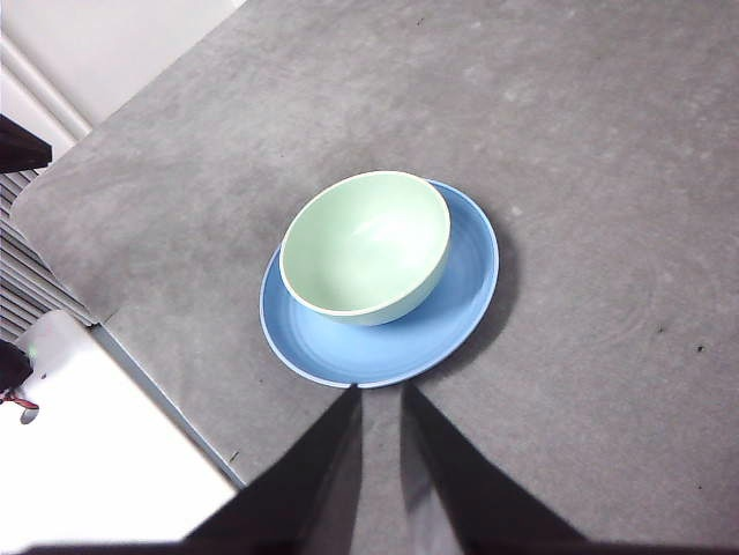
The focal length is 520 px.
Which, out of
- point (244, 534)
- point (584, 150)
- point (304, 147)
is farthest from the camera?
point (304, 147)

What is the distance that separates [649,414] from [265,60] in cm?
60.7

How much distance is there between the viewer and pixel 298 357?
40.1 centimetres

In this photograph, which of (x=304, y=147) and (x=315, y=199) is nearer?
(x=315, y=199)

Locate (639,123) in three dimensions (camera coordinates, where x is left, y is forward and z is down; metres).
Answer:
(-0.220, 0.442, -0.129)

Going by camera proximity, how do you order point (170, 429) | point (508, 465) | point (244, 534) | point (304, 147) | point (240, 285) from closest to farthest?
point (244, 534)
point (508, 465)
point (170, 429)
point (240, 285)
point (304, 147)

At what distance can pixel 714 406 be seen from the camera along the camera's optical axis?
0.309 meters

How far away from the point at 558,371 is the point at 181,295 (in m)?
0.342

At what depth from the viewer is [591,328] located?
14.00 inches

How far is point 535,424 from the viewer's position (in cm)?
33.3

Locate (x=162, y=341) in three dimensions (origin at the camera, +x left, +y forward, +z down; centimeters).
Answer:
(19.5, 47.0, 5.9)

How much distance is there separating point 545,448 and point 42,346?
47.0cm

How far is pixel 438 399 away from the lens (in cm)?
36.2

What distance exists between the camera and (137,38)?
4.238 ft

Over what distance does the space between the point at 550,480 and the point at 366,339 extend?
16.1 centimetres

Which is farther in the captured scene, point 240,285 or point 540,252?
point 240,285

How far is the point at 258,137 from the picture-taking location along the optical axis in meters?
0.597

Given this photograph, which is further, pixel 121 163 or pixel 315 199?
pixel 121 163

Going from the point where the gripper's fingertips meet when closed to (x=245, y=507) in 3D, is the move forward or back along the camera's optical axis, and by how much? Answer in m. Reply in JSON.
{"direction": "back", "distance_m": 0.049}

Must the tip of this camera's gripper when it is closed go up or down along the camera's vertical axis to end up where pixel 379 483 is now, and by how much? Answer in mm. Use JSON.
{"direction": "down", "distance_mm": 107}

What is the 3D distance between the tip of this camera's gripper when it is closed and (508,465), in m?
0.234

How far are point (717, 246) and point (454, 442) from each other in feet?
1.154

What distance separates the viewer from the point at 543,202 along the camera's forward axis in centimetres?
42.7

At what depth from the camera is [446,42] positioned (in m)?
0.588

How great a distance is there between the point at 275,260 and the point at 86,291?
0.228m

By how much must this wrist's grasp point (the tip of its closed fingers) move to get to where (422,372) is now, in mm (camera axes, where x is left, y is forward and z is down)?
(-30, 254, 41)

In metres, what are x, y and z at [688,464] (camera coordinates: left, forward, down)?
(-0.176, 0.297, 0.107)
